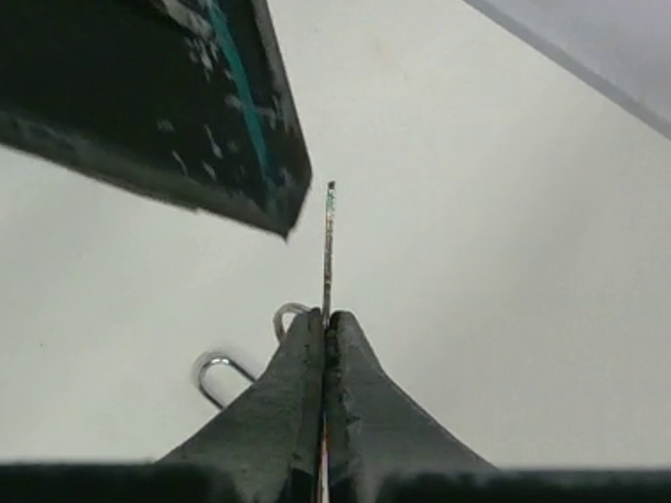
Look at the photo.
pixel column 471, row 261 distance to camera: 443mm
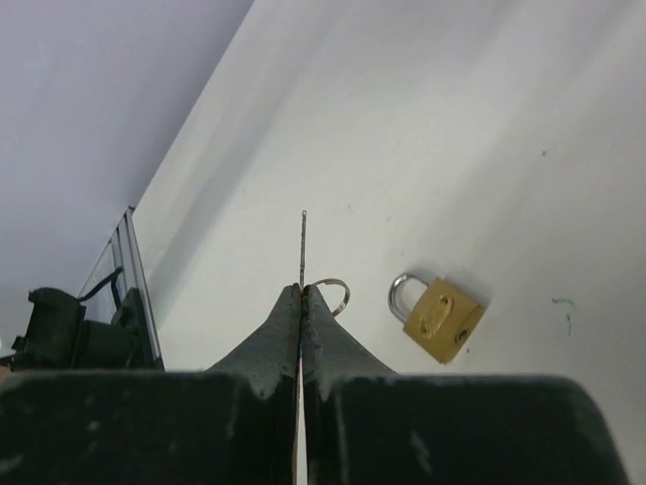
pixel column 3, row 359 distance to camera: 408mm
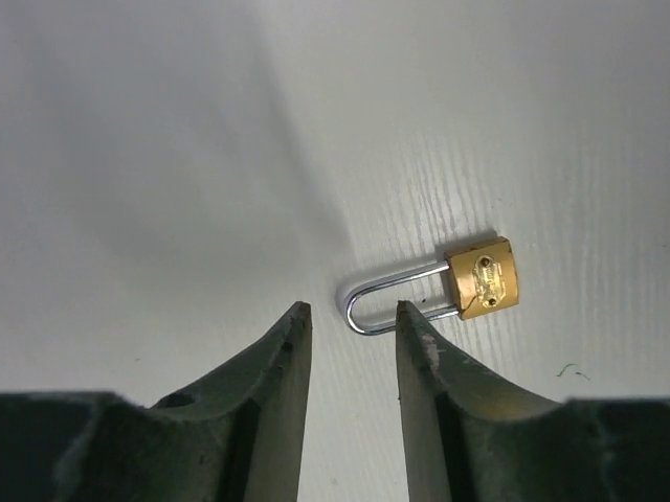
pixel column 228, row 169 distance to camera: 174mm
